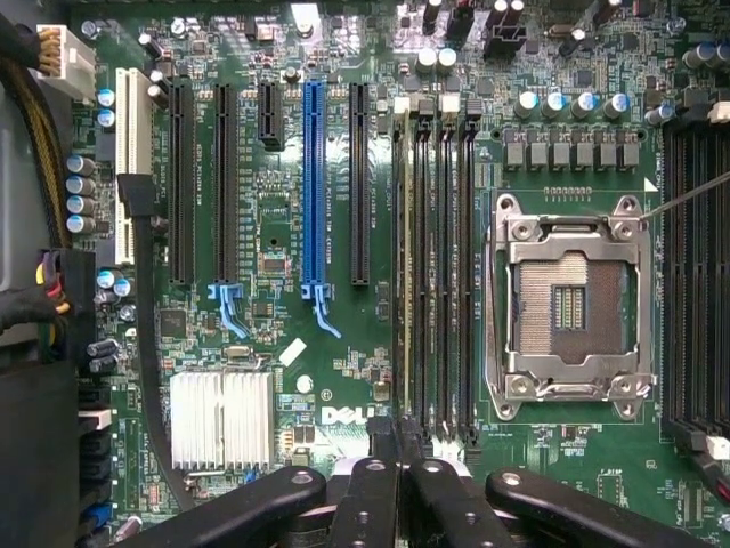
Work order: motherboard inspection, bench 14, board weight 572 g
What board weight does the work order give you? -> The work order gives a board weight of 572 g.
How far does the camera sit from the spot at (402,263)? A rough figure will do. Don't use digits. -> twenty-one centimetres
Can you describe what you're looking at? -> I'm looking down at a computer motherboard with expansion slots, memory slots and an open processor socket, with black gripper fingers at the bottom edge.
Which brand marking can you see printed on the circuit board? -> The board is marked with the word DELL.
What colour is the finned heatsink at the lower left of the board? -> White or silvery
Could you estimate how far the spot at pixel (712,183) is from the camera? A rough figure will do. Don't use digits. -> seventeen centimetres
